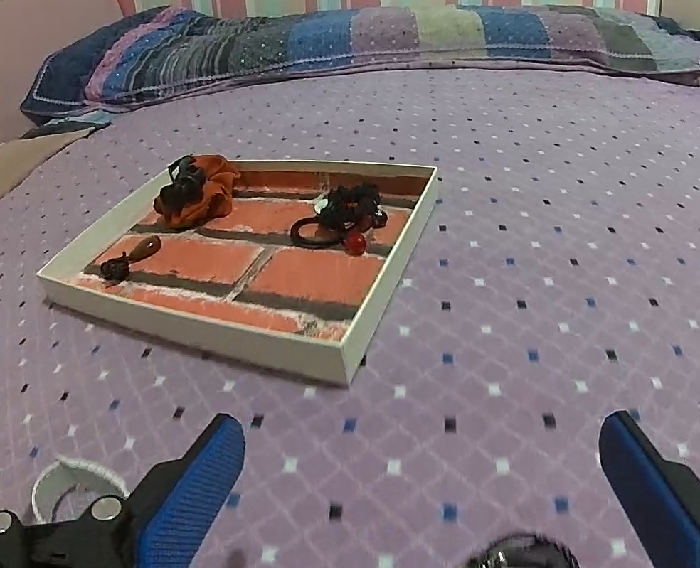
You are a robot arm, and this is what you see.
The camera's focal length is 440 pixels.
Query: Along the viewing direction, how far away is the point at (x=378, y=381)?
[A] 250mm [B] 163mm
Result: [A] 250mm
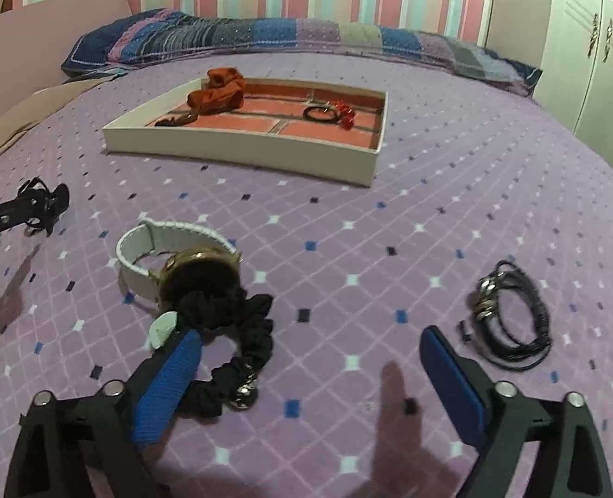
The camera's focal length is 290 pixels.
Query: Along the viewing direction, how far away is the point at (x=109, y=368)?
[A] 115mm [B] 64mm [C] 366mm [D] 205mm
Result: [A] 115mm
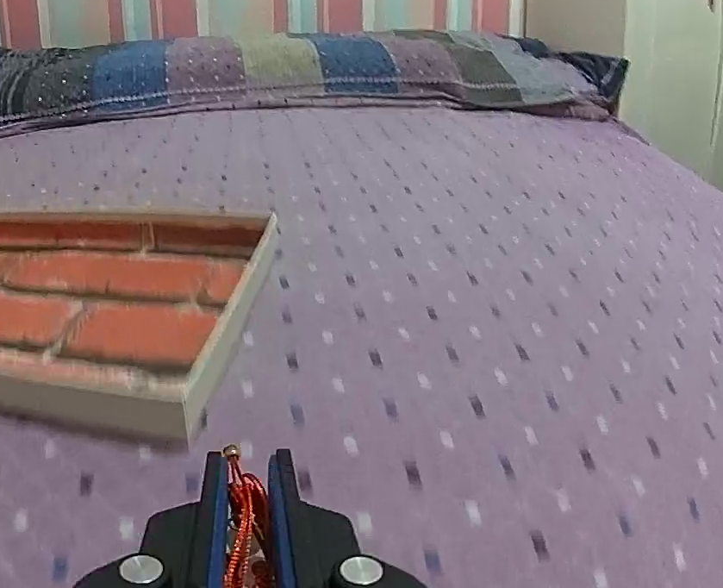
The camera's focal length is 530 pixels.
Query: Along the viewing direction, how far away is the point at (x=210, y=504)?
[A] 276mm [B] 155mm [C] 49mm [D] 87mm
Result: [D] 87mm
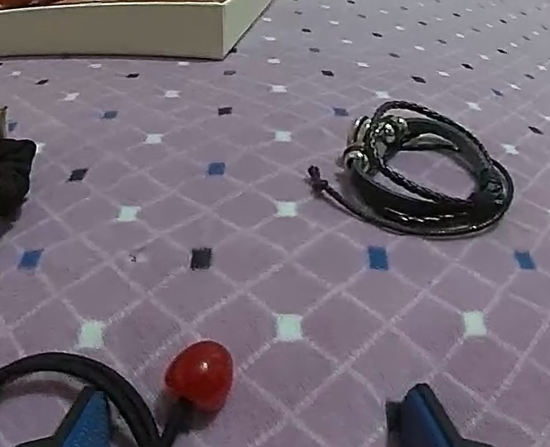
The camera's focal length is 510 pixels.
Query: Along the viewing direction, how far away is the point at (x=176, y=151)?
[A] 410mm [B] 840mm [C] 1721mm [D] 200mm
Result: [D] 200mm
